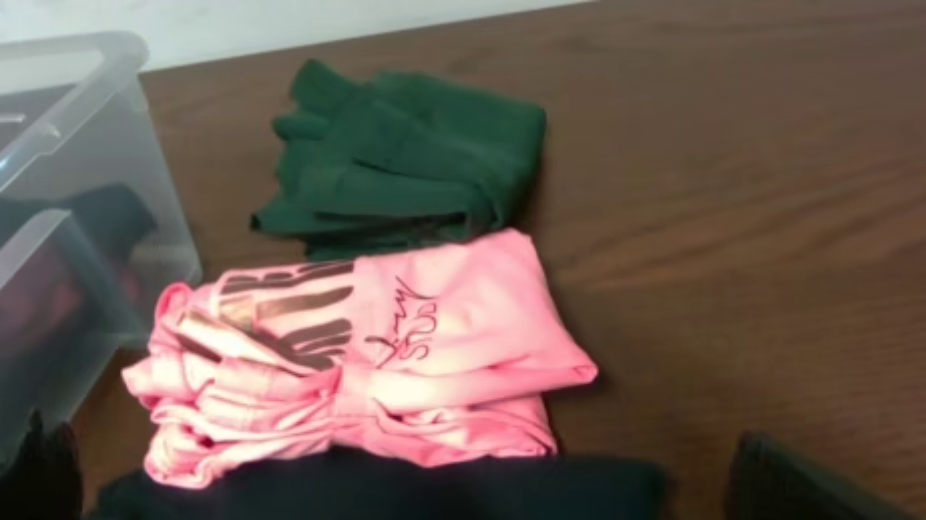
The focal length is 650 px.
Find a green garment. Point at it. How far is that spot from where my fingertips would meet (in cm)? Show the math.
Where the fingertips would meet: at (400, 481), depth ≈ 9.5 cm
Green garment: at (410, 147), depth ≈ 32.7 cm
Ahead = object depth − fingertip depth = 32.7 − 9.5 = 23.2 cm
Right of the fingertips ≈ 0.5 cm
Down from the fingertips ≈ -8.2 cm
Distance = √(ahead² + right² + down²) = √(23.2² + 0.5² + (-8.2)²) = 24.6 cm
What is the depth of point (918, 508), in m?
0.207
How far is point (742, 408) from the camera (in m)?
0.247
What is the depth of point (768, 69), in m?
0.427
